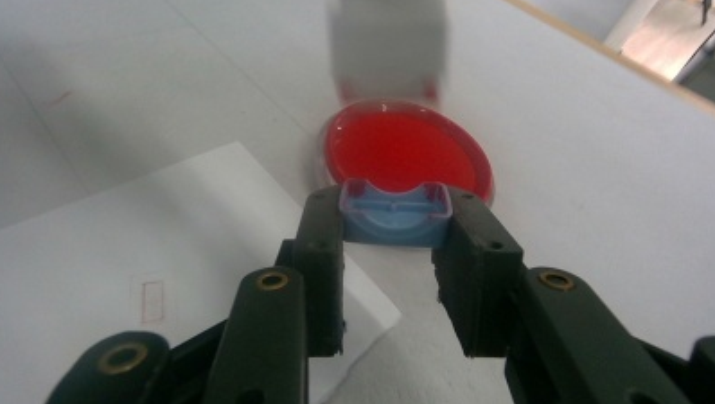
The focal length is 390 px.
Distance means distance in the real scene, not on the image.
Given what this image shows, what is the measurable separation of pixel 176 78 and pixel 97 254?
102 mm

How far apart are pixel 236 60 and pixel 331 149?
9.4 cm

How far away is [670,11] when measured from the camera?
9.329 ft

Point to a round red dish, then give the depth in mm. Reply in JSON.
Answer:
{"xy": [406, 148], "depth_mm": 175}

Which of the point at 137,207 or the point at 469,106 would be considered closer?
the point at 137,207

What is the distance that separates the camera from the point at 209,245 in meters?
0.136

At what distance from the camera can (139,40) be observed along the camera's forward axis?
0.668 feet

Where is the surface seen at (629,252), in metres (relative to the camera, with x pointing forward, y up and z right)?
(0.183, -0.024, 0.128)

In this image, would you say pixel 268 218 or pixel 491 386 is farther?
pixel 268 218

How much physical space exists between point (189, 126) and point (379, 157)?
8.5 centimetres

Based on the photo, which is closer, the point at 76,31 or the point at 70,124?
the point at 70,124

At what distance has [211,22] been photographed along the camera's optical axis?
231 mm

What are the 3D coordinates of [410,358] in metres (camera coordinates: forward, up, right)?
(0.126, -0.050, 0.017)

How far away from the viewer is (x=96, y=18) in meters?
0.208

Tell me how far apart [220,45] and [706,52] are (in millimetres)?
1607

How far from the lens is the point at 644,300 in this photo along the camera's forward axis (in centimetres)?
16.6

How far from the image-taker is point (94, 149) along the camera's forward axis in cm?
15.1

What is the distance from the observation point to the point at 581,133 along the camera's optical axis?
0.242 metres
